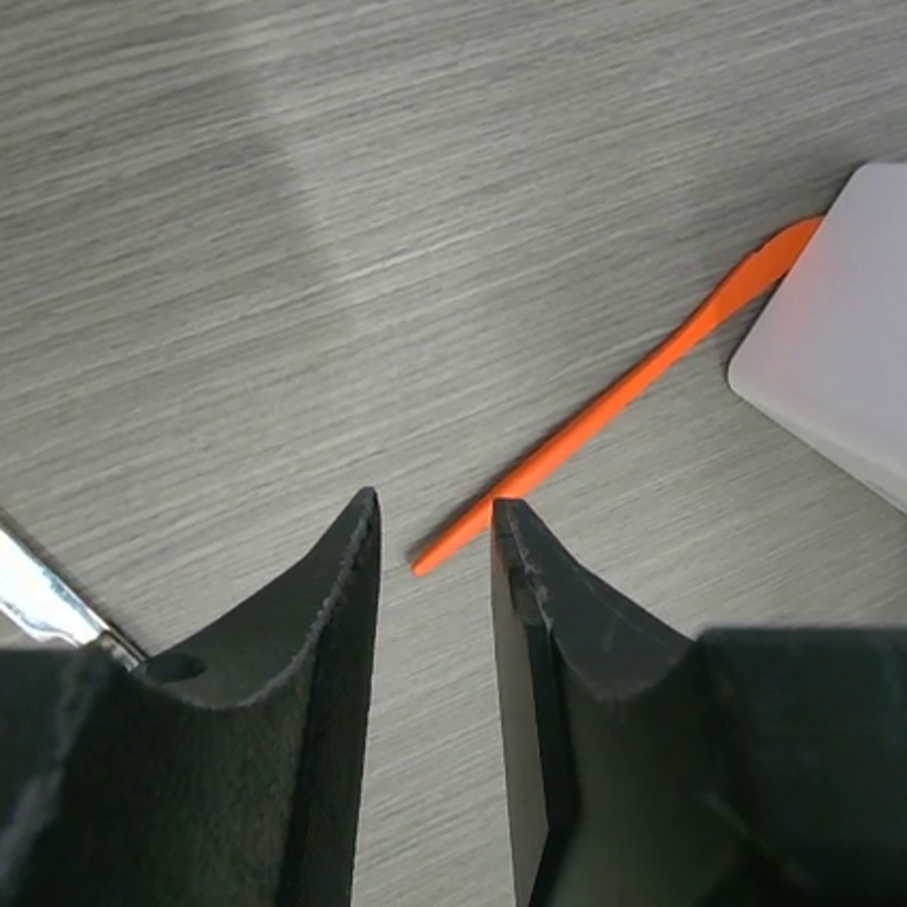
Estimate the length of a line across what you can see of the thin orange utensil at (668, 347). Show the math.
True span ≈ 18.0 cm
Edges: (413, 565), (820, 218)
Span in the image = √((820 − 413)² + (565 − 218)²) = 535 px
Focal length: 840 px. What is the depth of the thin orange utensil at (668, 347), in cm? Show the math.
Depth = focal length × true span ÷ span in the image = 840 × 18.0 ÷ 535 = 28.3 cm
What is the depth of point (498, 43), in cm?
23.4
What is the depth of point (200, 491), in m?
0.246
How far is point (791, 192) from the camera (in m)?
0.278
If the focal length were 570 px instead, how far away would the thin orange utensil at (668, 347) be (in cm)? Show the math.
Depth = focal length × true span ÷ span in the image = 570 × 18.0 ÷ 535 = 19.2 cm
